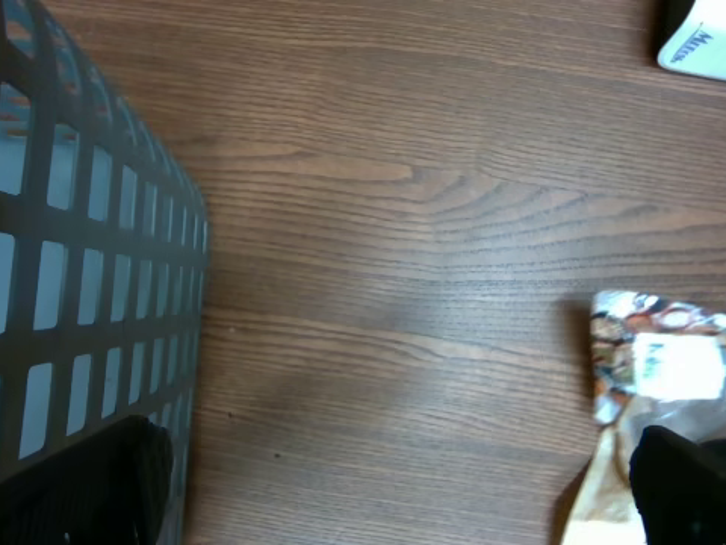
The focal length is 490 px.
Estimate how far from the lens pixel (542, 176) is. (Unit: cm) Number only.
35.8
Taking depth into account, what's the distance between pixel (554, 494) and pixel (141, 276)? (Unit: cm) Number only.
30.8
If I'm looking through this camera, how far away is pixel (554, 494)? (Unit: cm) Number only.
34.3
